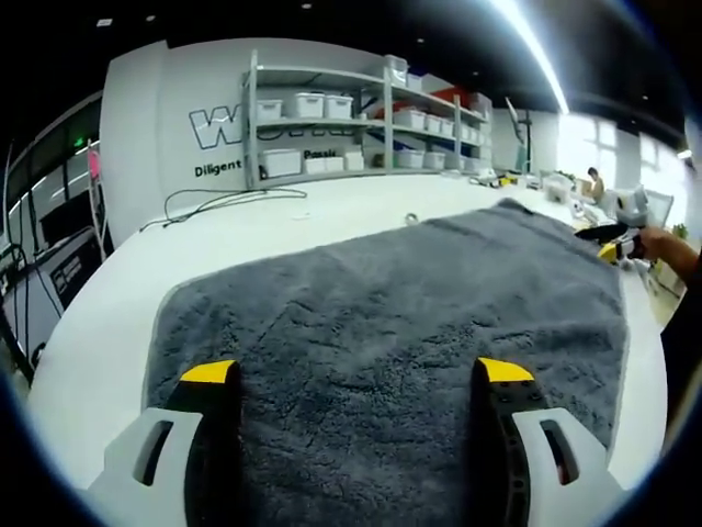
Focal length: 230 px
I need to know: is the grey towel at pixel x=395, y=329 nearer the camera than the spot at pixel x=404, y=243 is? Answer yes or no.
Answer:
yes
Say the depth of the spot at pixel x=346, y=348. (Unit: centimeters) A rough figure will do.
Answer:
about 13 cm
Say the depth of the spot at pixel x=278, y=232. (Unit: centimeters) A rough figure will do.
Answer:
about 35 cm
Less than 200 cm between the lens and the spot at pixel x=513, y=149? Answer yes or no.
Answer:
no
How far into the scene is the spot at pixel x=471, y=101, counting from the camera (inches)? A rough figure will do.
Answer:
about 144 in
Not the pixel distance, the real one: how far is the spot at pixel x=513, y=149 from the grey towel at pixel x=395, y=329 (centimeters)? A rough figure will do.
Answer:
about 605 cm
